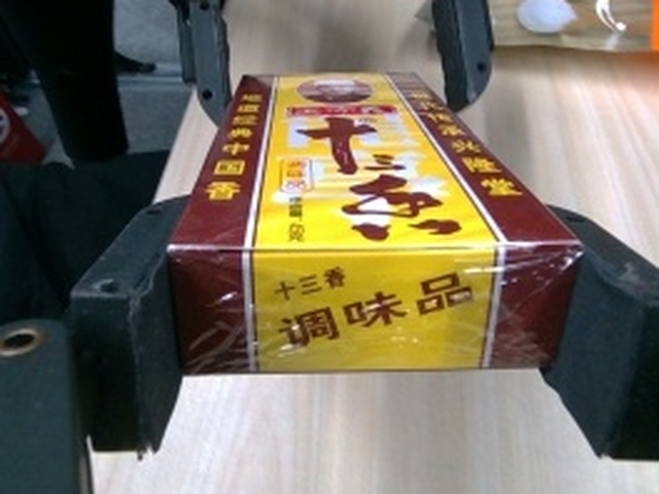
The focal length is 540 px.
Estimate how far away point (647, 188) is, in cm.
22.9
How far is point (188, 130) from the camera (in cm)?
27.8
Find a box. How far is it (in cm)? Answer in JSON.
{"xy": [373, 253], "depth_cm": 7.6}
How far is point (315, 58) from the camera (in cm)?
30.6
